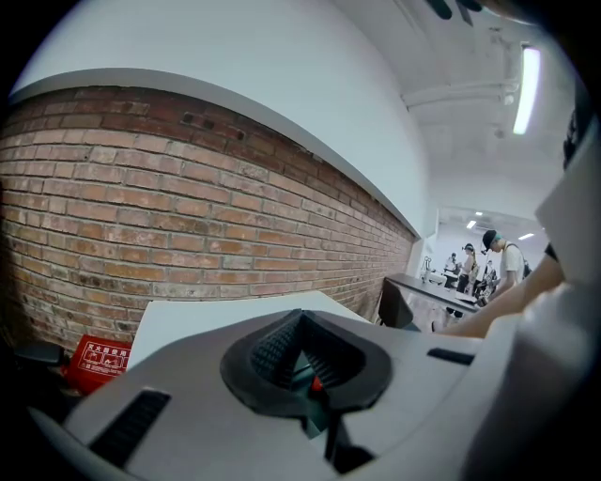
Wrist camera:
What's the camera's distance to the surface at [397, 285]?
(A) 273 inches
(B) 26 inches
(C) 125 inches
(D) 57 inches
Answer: (D) 57 inches
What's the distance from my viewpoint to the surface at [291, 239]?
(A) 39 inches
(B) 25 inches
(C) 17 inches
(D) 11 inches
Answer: (B) 25 inches
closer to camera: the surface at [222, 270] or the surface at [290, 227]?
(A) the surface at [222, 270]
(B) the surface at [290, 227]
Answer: (A) the surface at [222, 270]
